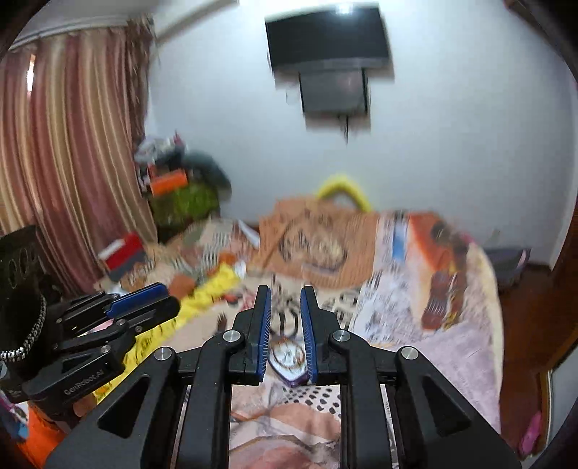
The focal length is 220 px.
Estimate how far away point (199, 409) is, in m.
0.04
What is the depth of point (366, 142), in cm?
121.9
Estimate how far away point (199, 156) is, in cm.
152.2
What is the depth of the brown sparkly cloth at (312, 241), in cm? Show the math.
Real size ≈ 39.2 cm
Endpoints: (259, 230), (373, 255)
Apparent size = √((373 − 259)² + (255 − 230)²) = 117 px
Distance = focal length × real size ÷ apparent size = 220 × 39.2 ÷ 117 = 73.7 cm
